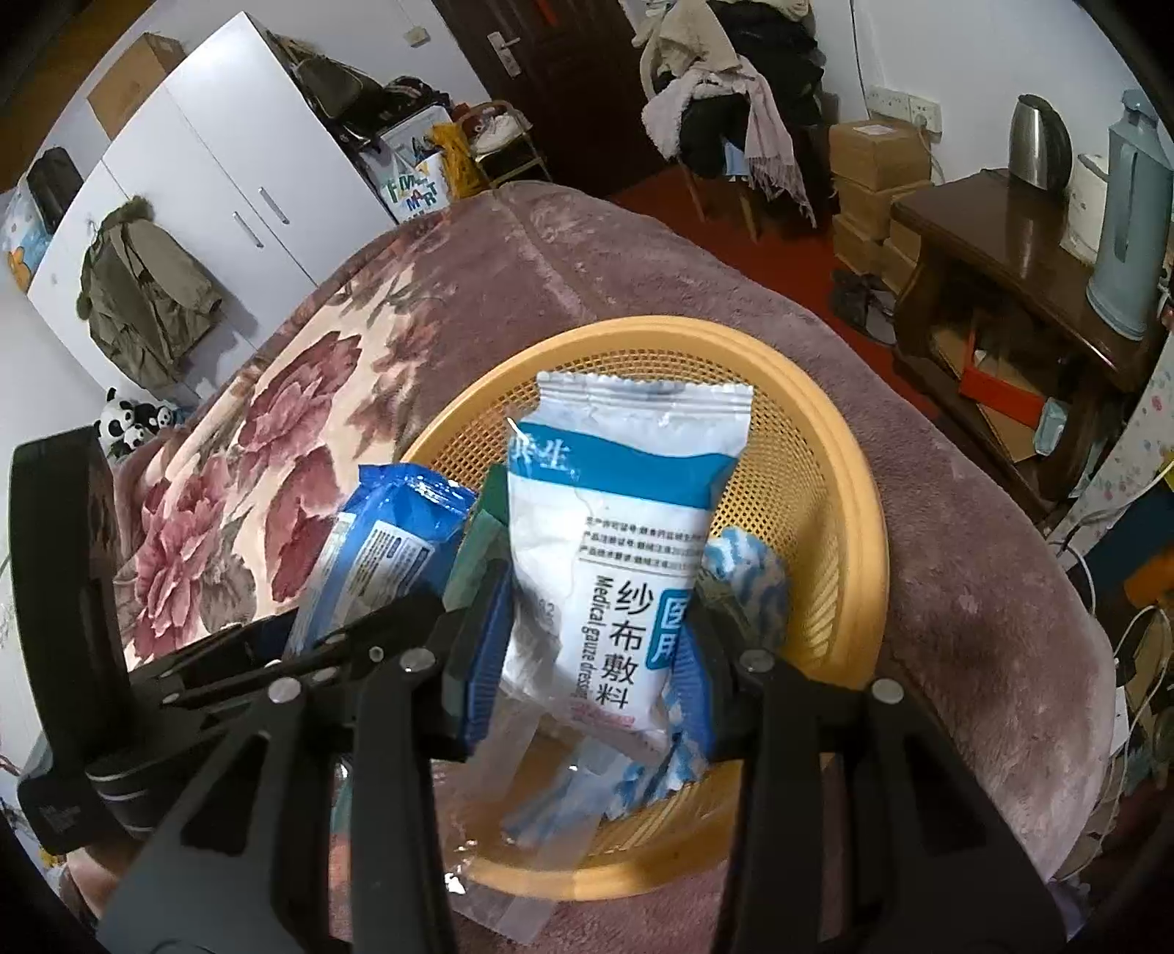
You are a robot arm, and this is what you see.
Would pushing the white packet located at (621, 468) to the left, as seen from the camera, move it toward the blue wipes pack located at (393, 541)?
A. no
B. yes
-> B
Which way do you tap the blue wipes pack located at (393, 541), left or right in this view, to close the gap between it and the white packet located at (621, 468)?
A. right
B. left
-> A
